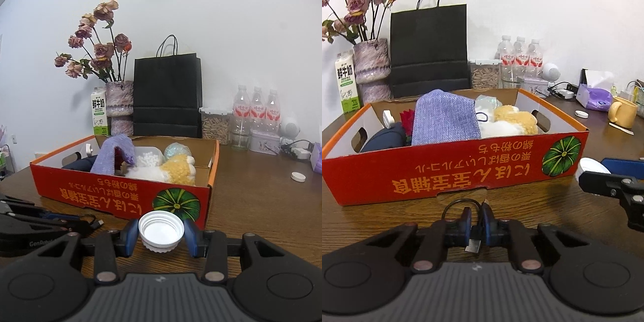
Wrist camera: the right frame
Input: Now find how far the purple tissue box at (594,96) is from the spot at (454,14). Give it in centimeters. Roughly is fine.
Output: 54 cm
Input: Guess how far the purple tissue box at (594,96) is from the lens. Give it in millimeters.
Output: 535 mm
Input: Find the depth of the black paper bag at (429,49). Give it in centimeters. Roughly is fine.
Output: 49 cm
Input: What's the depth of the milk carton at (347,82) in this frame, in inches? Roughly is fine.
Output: 19 in
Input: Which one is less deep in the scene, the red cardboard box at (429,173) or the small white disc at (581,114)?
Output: The red cardboard box
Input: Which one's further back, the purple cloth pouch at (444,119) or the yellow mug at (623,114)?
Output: The yellow mug
